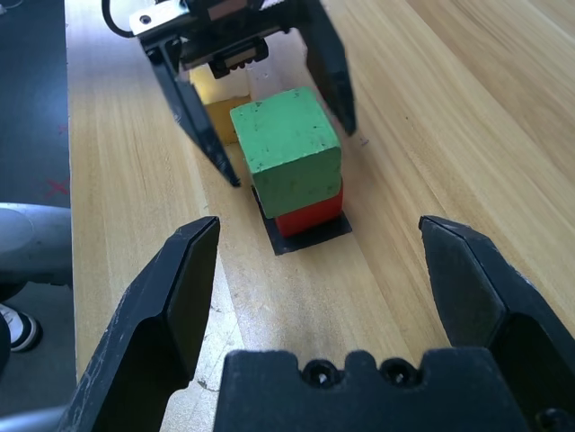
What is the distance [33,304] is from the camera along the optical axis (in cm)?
115.9

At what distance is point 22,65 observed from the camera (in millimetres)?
1678

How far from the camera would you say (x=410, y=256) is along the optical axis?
19.8 cm

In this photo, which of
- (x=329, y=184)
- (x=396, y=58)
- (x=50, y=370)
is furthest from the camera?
(x=50, y=370)

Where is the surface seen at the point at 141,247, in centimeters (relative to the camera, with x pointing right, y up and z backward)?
(-8.9, -2.0, -22.0)

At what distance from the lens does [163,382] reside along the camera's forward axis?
8.5 centimetres

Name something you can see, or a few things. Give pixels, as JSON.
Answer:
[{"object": "red block", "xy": [309, 213]}]

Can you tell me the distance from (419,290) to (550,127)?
14.7 centimetres

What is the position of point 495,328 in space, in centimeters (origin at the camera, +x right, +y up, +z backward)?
(4.6, -2.5, -7.6)

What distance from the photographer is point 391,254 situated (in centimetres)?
20.0

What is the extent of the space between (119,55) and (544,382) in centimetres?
36.5

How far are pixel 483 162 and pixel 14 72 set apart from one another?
2.112m

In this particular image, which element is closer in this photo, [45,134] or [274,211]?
[274,211]

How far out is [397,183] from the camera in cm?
22.2

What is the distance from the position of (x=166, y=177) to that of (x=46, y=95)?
67.63 inches

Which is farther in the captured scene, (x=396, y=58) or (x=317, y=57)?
(x=396, y=58)

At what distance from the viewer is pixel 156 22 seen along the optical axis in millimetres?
158

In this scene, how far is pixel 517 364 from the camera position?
7.5 centimetres
